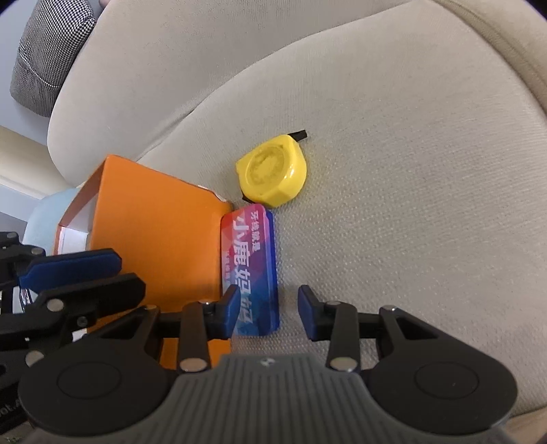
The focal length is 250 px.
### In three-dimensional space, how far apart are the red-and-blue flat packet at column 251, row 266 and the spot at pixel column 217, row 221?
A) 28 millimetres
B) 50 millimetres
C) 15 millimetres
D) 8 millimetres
B

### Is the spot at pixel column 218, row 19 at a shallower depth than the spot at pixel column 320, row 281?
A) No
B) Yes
A

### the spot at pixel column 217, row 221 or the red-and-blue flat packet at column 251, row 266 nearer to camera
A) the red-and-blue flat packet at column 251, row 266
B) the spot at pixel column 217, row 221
A

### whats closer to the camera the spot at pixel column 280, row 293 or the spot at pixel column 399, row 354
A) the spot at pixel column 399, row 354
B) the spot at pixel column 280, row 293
A

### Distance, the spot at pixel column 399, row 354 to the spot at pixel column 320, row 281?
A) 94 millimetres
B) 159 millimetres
A

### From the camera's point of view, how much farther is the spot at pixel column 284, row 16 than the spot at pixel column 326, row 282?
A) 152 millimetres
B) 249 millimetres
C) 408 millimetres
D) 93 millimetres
D

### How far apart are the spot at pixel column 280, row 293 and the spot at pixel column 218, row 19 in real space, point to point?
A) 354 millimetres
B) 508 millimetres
A

